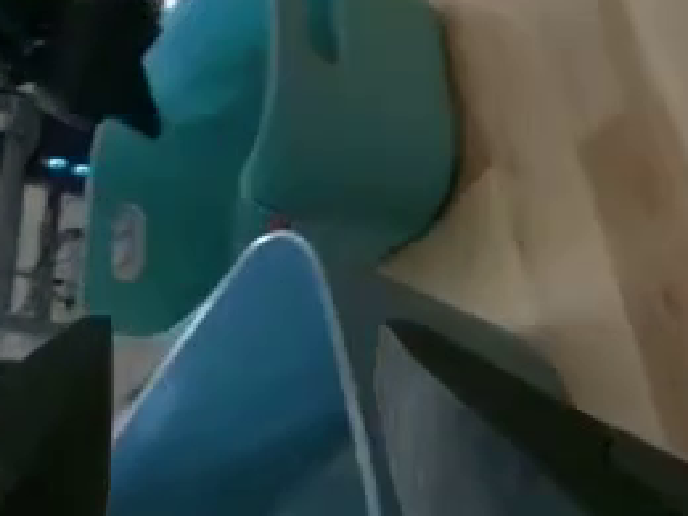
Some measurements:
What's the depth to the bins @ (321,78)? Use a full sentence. The bins @ (321,78) are at a depth of 39.2 cm.
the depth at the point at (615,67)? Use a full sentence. Along the camera's viewing axis, the point at (615,67) is 38.0 cm out.
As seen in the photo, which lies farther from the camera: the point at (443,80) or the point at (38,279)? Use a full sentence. Comparing how far the point at (443,80) and the point at (38,279) are from the camera, the farther is the point at (38,279).
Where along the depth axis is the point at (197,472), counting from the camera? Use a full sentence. In this image, the depth of the point at (197,472) is roughly 47.4 cm.
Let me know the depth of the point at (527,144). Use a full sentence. The distance from the camera to the point at (527,144) comes out to 41.5 cm.
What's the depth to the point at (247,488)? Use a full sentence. The z-distance from the camera to the point at (247,488) is 49.1 cm.
